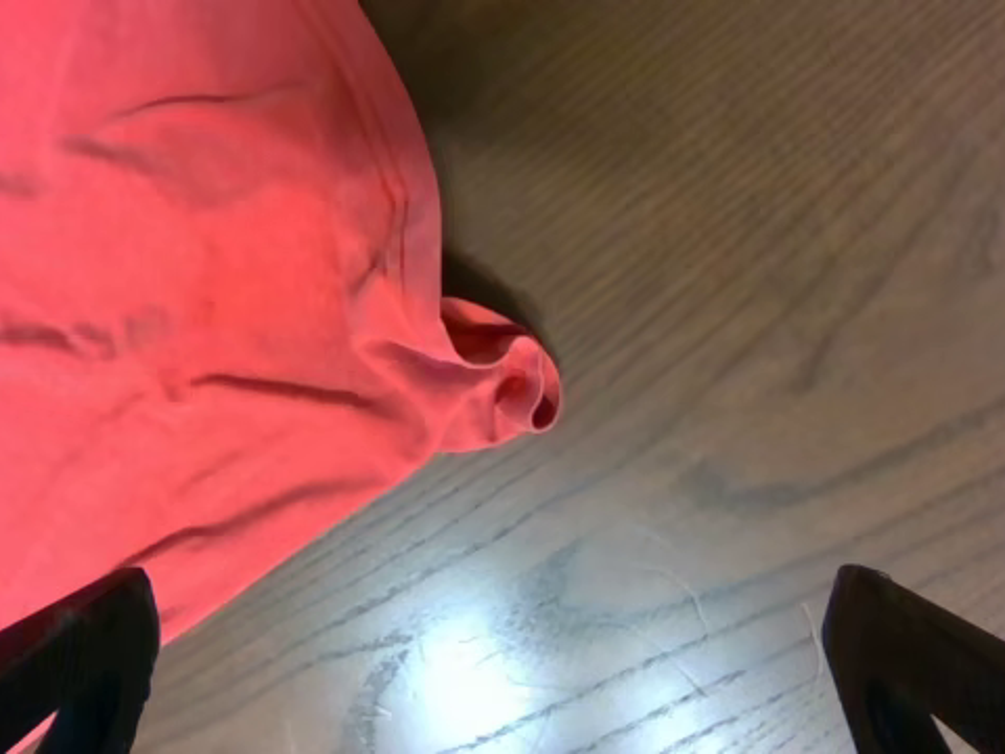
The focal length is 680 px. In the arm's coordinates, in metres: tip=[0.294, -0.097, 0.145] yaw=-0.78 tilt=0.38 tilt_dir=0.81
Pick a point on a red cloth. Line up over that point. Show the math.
Red cloth: at (153, 359)
Where the gripper would land: (490, 448)
Offset right in the image ≈ -0.123 m
Offset up in the image ≈ 0.033 m
Image right, in the arm's axes = (cos(yaw), sin(yaw)) = (cos(-0.78), sin(-0.78)) = (0.711, -0.703)
Image up, in the arm's axes = (-sin(yaw), cos(yaw)) = (0.703, 0.711)
Move = offset right × image right + offset up × image up = -0.123 × (0.711, -0.703) + 0.033 × (0.703, 0.711) = (-0.064, 0.110) m
New position = tip + move = (0.294, -0.097) + (-0.064, 0.110) = (0.230, 0.013) m
Distance to move = √((-0.064)² + 0.110²) = 0.127 m
Lined up to begin with (within 0.02 m)? 0.127 ≥ 0.02, so no
